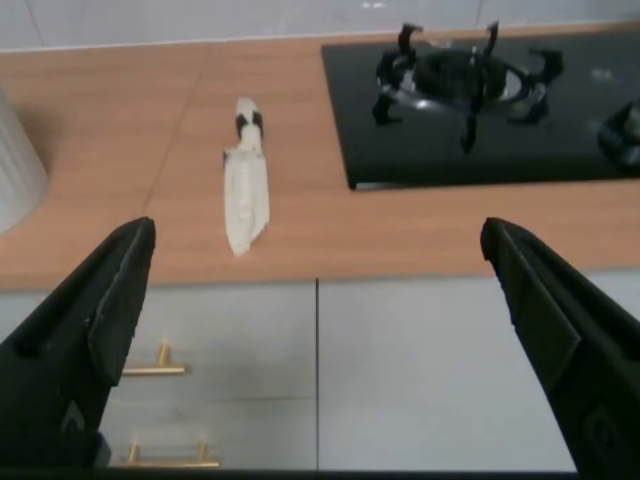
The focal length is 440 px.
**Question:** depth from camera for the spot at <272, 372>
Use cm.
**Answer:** The scene depth at the spot at <272, 372> is 52.8 cm.

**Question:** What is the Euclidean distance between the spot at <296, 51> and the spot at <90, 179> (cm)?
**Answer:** The actual distance between the spot at <296, 51> and the spot at <90, 179> is close to 42.5 cm.

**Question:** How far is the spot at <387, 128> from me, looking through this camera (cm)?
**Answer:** From the viewpoint of this photo, the spot at <387, 128> is 50.9 cm away.

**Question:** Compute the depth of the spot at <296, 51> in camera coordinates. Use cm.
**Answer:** The spot at <296, 51> is at a depth of 71.2 cm.

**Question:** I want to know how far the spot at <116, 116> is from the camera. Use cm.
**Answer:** The picture puts the spot at <116, 116> at a depth of 53.2 cm.

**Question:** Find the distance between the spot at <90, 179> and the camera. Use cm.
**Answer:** Seen from the camera, the spot at <90, 179> lies at a depth of 42.8 cm.

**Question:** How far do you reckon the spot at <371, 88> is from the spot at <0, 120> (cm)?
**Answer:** distance from the spot at <371, 88> to the spot at <0, 120> is roughly 42.6 cm

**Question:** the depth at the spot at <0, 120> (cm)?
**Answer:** Judging by eye, the spot at <0, 120> is 35.7 cm from the camera.

